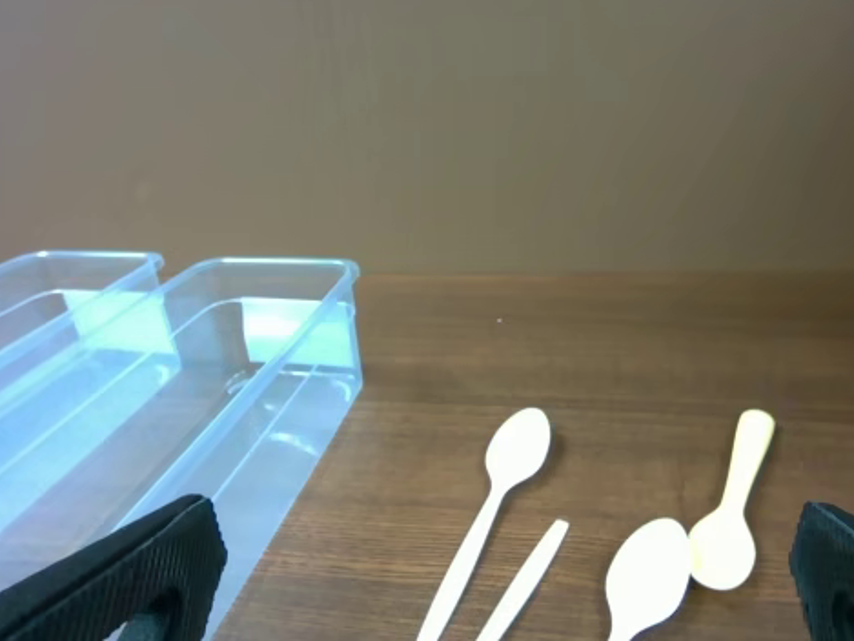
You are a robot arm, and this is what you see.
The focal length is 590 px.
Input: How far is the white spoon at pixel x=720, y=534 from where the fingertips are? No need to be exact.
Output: about 26 centimeters
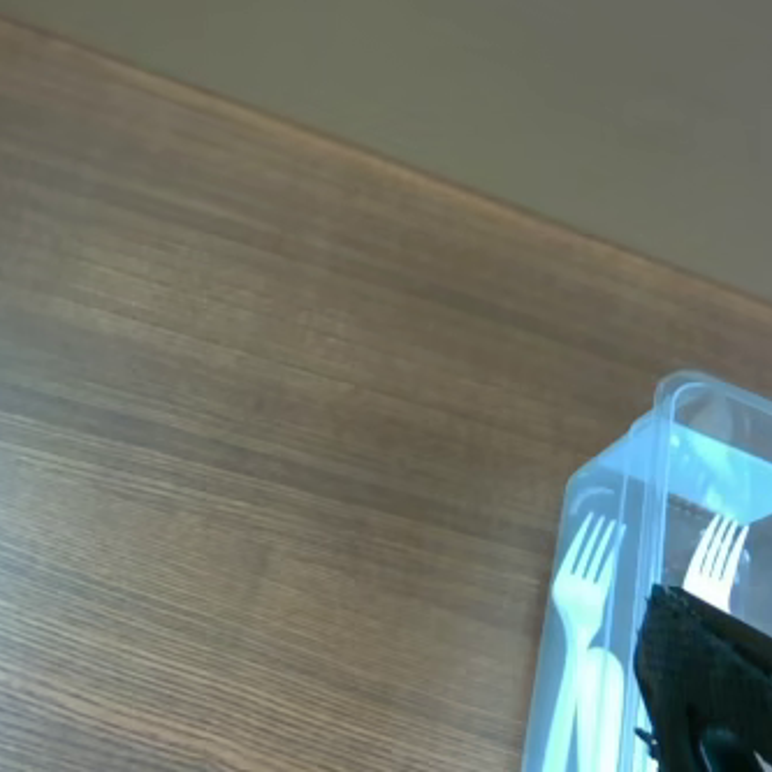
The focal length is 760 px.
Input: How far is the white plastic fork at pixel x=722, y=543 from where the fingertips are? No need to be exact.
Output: about 41 centimeters
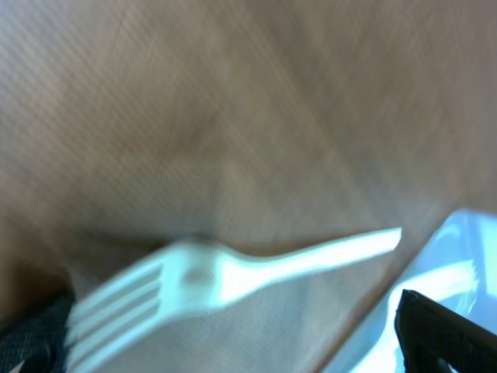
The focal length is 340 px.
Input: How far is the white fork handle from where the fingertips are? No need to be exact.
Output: about 8 centimeters
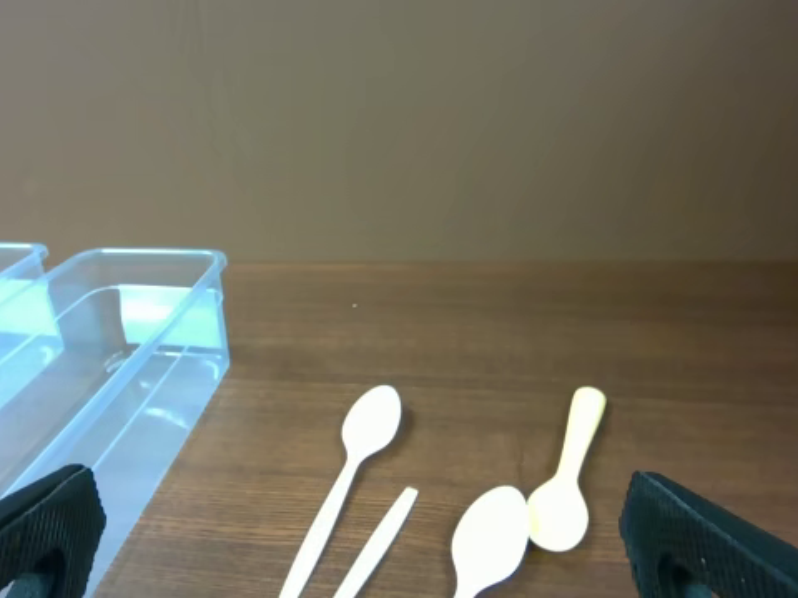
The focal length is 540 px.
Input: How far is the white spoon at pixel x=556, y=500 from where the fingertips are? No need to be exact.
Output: about 26 centimeters
